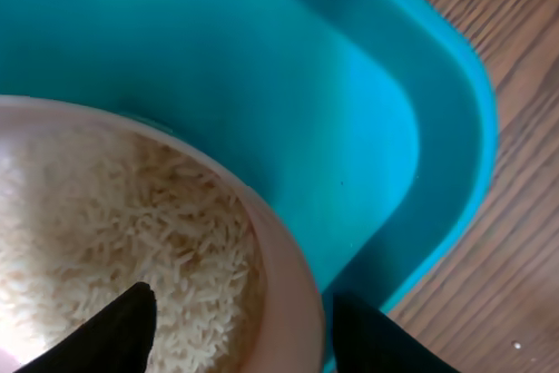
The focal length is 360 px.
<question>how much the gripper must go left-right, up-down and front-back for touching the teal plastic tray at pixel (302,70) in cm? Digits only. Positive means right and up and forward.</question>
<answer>[1.7, 5.3, 3.6]</answer>
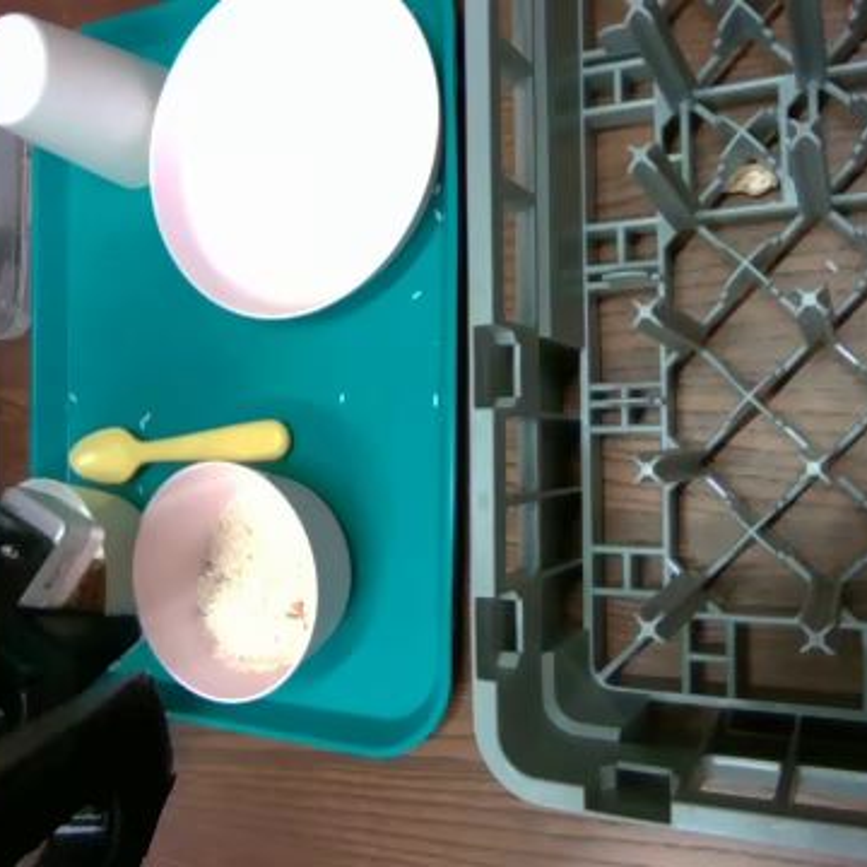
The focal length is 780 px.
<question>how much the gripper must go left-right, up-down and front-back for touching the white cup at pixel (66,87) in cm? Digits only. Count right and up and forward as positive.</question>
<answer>[-24.3, 6.6, 35.8]</answer>
